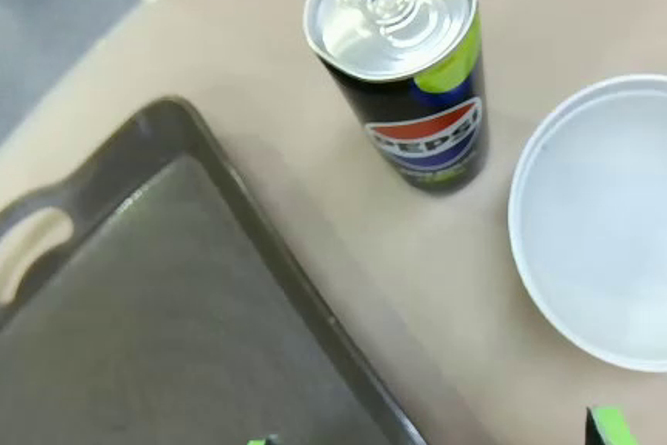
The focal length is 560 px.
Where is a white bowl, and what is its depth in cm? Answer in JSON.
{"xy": [649, 212], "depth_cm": 23.7}
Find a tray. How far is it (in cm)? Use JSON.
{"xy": [93, 405], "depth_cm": 25.9}
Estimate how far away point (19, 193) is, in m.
0.30
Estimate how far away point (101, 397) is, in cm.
25.8
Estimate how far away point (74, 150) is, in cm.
30.0
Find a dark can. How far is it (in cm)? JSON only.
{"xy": [392, 14], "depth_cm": 15.1}
